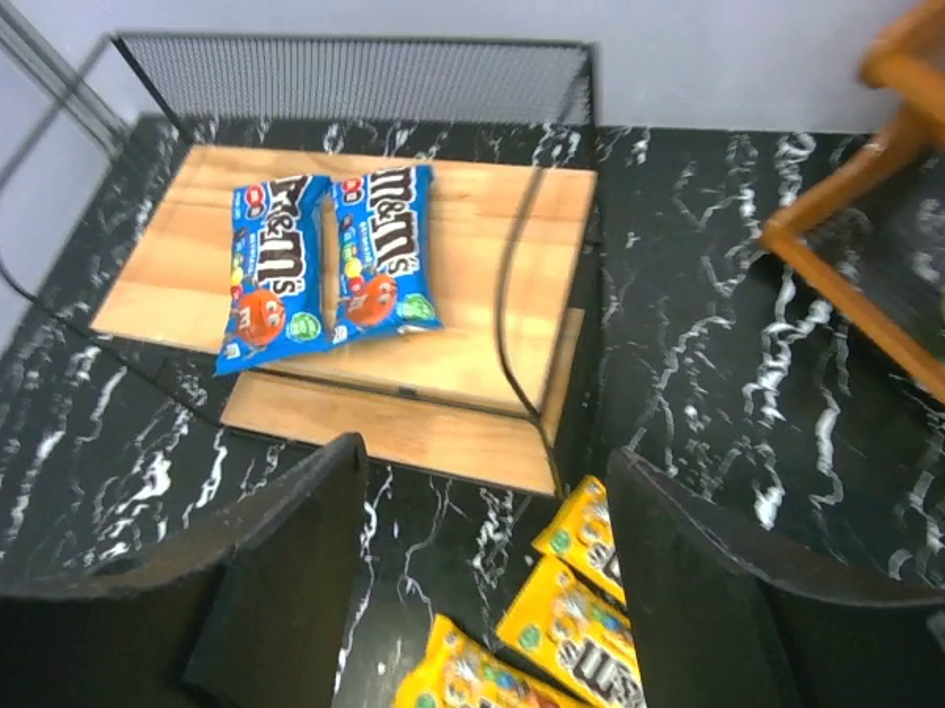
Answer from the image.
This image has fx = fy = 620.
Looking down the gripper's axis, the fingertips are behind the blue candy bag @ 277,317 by 0.158 metres.
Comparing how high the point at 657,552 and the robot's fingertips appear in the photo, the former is lower.
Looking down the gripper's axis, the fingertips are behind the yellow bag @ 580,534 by 0.108 metres.
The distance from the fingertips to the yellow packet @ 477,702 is 0.298 metres.
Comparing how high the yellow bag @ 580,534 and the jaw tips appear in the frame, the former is lower.
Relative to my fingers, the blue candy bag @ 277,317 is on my left.
